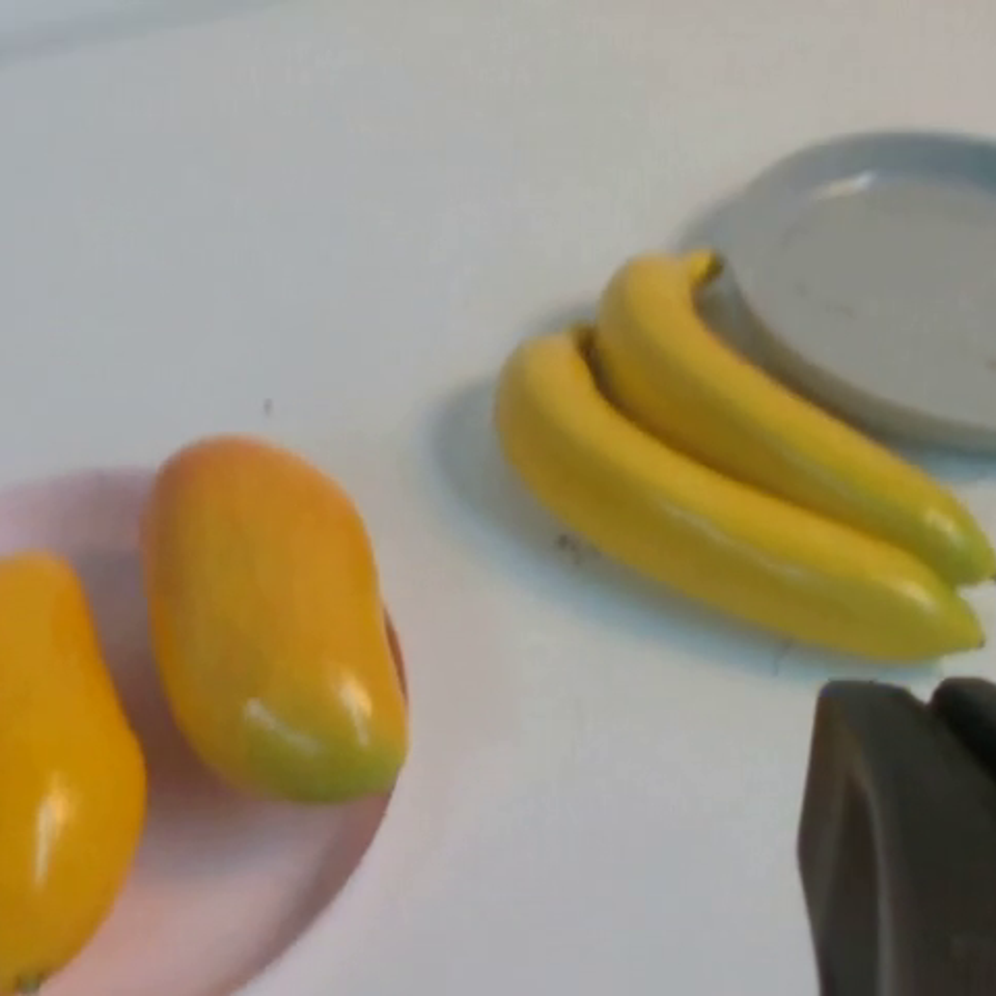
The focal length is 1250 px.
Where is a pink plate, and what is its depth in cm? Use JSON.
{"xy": [235, 872], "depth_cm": 33.7}
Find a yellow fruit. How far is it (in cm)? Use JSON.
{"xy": [1, 748], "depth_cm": 29.7}
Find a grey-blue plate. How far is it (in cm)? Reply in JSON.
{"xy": [924, 274], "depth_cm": 50.3}
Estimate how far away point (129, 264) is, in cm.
52.5
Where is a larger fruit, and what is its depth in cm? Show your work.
Location: (775, 565)
Opposite edges: (500, 373), (908, 659)
Size in pixels = sqrt((908 - 500)^2 + (659 - 373)^2) = 498 px
True size: about 15.9 cm
Distance = focal length * true size / size in pixels = 1250 * 15.9 / 498 = 39.9 cm
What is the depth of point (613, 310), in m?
0.44
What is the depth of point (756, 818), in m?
0.35
